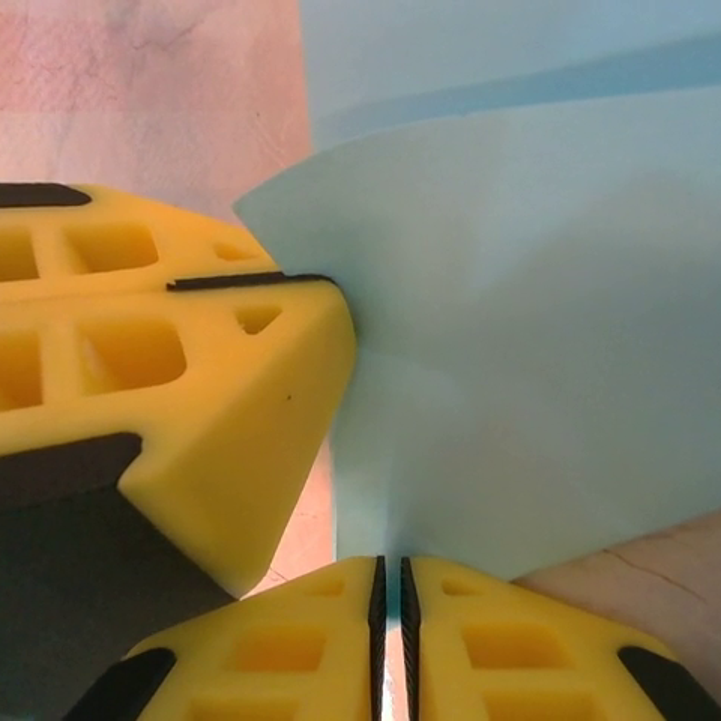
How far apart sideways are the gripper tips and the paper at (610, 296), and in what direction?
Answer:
right 2.1 cm
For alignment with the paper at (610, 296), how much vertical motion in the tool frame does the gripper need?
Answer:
up 5.3 cm
